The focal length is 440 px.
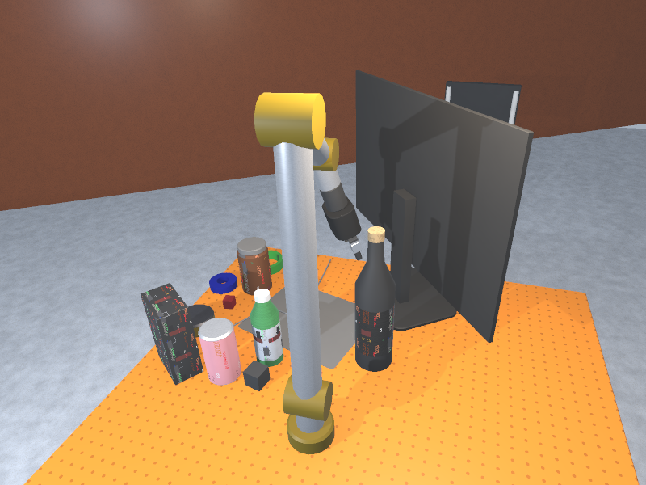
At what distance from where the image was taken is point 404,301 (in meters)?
1.063

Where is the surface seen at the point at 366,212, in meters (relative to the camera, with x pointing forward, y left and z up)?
(1.225, -0.119, 0.081)

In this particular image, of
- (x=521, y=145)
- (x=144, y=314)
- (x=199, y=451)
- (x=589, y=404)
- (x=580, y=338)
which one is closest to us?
(x=521, y=145)

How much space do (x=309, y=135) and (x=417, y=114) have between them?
0.446m

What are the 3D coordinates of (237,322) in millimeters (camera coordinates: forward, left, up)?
(1041, 200, -186)

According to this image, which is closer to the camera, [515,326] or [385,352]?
[385,352]

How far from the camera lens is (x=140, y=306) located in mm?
2247

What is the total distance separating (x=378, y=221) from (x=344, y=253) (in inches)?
57.80

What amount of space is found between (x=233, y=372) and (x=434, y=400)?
1.263 feet

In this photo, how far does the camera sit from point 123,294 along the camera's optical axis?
7.693ft

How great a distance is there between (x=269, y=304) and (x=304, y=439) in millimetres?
254

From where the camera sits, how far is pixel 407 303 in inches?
41.73

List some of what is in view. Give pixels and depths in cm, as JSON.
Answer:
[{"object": "jar", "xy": [253, 264], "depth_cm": 107.6}, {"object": "bottle", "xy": [266, 329], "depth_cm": 86.4}, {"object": "block", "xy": [256, 375], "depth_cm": 84.6}]

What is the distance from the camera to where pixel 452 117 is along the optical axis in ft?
2.490

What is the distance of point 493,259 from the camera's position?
72.7cm

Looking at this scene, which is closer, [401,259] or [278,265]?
[401,259]

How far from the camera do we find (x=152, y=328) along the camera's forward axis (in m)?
0.891

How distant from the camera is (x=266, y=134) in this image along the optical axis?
0.504 m
